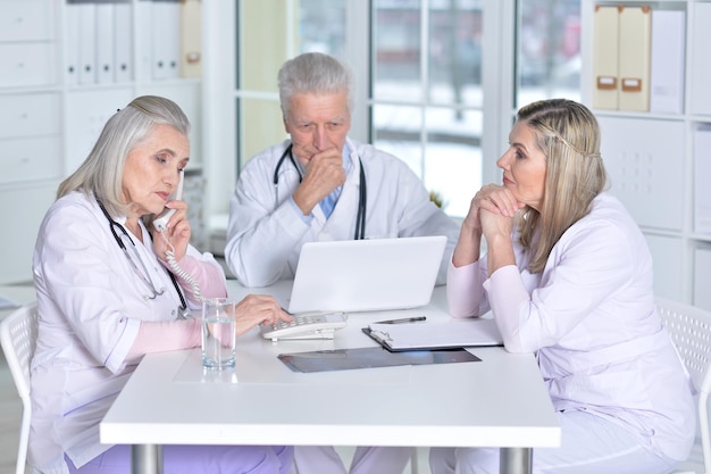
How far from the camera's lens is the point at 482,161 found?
7744 millimetres

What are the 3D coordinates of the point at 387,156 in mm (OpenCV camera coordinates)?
(92, -230, 5178)

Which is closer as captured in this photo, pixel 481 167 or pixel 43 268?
pixel 43 268

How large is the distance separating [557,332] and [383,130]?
17.0ft

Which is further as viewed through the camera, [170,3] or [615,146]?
[170,3]

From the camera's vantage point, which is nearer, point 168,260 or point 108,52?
point 168,260

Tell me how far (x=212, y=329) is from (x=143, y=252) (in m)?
0.56

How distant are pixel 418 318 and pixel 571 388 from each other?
0.48 m

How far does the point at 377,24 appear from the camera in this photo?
8.43 metres

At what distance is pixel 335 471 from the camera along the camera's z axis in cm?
465

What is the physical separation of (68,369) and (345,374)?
24.8 inches

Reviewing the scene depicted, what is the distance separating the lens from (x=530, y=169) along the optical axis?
3.97 m

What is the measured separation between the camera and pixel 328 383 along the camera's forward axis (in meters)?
3.28

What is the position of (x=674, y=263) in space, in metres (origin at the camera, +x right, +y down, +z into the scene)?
(1.09, 0.09, 6.22)

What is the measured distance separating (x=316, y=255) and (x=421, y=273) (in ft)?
1.15

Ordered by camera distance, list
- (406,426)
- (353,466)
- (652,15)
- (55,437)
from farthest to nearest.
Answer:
1. (652,15)
2. (353,466)
3. (55,437)
4. (406,426)

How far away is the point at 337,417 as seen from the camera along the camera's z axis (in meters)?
2.99

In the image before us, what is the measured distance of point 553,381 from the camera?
3.87 metres

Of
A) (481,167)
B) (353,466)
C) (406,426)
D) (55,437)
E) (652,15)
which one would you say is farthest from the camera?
(481,167)

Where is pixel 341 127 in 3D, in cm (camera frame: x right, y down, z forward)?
(-4, -30, 498)

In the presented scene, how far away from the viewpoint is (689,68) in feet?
19.8

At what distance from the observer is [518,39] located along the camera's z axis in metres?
7.61

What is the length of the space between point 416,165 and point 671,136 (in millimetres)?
2439
